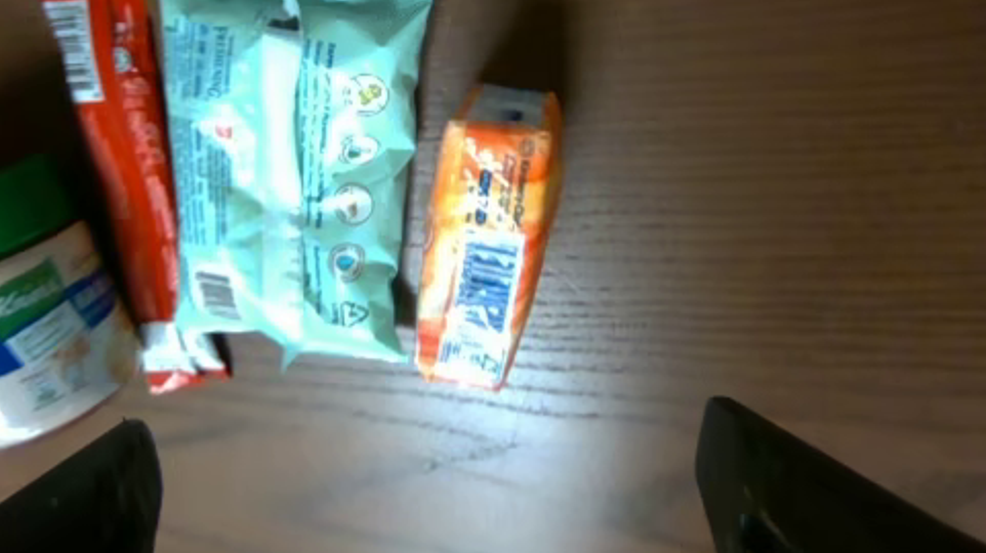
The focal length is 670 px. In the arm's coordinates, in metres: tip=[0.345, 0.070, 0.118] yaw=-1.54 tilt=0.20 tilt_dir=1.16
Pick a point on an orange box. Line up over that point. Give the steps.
Orange box: at (497, 166)
Where the gripper would land: (470, 261)
Error right in the picture ≈ 0.006 m
Error up in the picture ≈ 0.026 m
Picture right, in the arm's axes = (cos(yaw), sin(yaw)) = (cos(-1.54), sin(-1.54)) = (0.031, -1.000)
Picture up, in the arm's axes = (-sin(yaw), cos(yaw)) = (1.000, 0.031)
Move = error right * picture right + error up * picture up = 0.006 * (0.031, -1.000) + 0.026 * (1.000, 0.031) = (0.026, -0.005) m
Goal = tip + move = (0.345, 0.070) + (0.026, -0.005) = (0.371, 0.065) m
Distance to move = sqrt(0.026^2 + (-0.005)^2) = 0.026 m
Lined up before the move (within 0.02 m)? 0.026 >= 0.02, so no
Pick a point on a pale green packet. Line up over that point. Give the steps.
Pale green packet: at (292, 50)
Where the gripper would land: (470, 261)
Error right in the picture ≈ -0.054 m
Error up in the picture ≈ 0.049 m
Picture right, in the arm's axes = (cos(yaw), sin(yaw)) = (cos(-1.54), sin(-1.54)) = (0.031, -1.000)
Picture up, in the arm's axes = (-sin(yaw), cos(yaw)) = (1.000, 0.031)
Move = error right * picture right + error up * picture up = -0.054 * (0.031, -1.000) + 0.049 * (1.000, 0.031) = (0.047, 0.056) m
Goal = tip + move = (0.345, 0.070) + (0.047, 0.056) = (0.392, 0.126) m
Distance to move = sqrt(0.047^2 + 0.056^2) = 0.073 m
Lined up before the move (within 0.02 m)? 0.073 >= 0.02, so no
